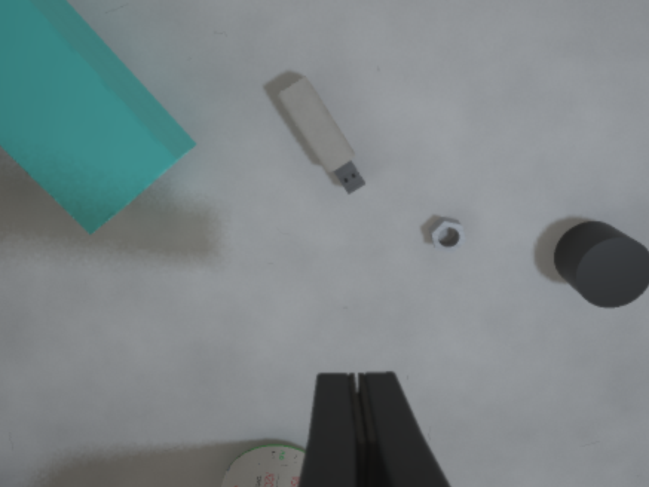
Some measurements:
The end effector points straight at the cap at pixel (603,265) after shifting 10 cm to the right and 1 cm up.
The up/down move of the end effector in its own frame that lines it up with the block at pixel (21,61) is 8 cm up.
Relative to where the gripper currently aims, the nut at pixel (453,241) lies 5 cm to the right and 1 cm up.
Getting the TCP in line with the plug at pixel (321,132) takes 1 cm to the left and 6 cm up.
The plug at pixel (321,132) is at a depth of 19 cm.
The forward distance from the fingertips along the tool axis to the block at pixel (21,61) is 7 cm.
